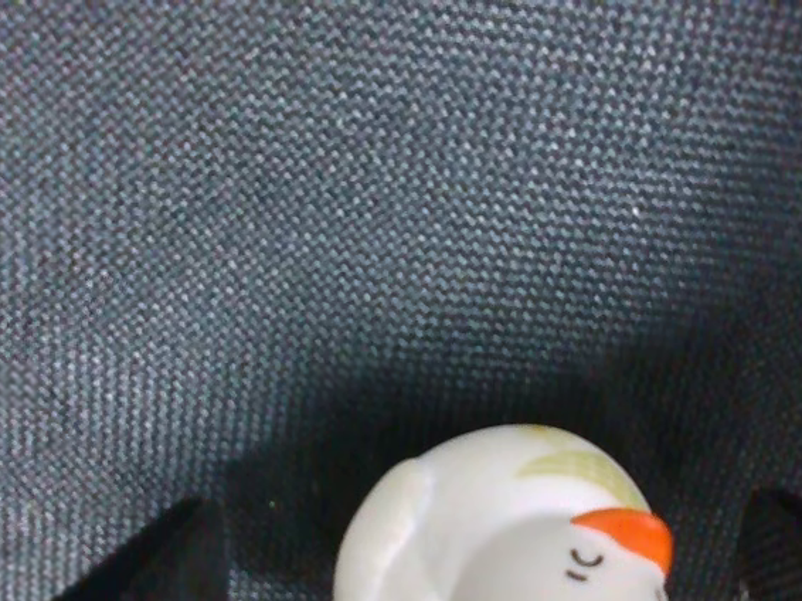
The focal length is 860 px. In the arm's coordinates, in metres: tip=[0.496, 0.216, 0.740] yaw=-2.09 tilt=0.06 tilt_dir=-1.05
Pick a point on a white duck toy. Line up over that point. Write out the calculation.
White duck toy: at (493, 567)
Spot straight below the gripper: (476, 555)
Error right in the image ≈ 0.000 m
Error up in the image ≈ 0.012 m
Image right, in the arm's axes = (cos(yaw), sin(yaw)) = (cos(-2.09), sin(-2.09)) = (-0.496, -0.868)
Image up, in the arm's axes = (-sin(yaw), cos(yaw)) = (0.868, -0.496)
Move = error right · image right + error up · image up = 0.000 · (-0.496, -0.868) + 0.012 · (0.868, -0.496) = (0.010, -0.006) m
Goal = tip + move = (0.496, 0.216) + (0.010, -0.006) = (0.506, 0.210) m
Distance to move = √(0.010² + (-0.006)²) = 0.012 m
Lined up before the move (within 0.02 m)? 0.012 < 0.02, so yes
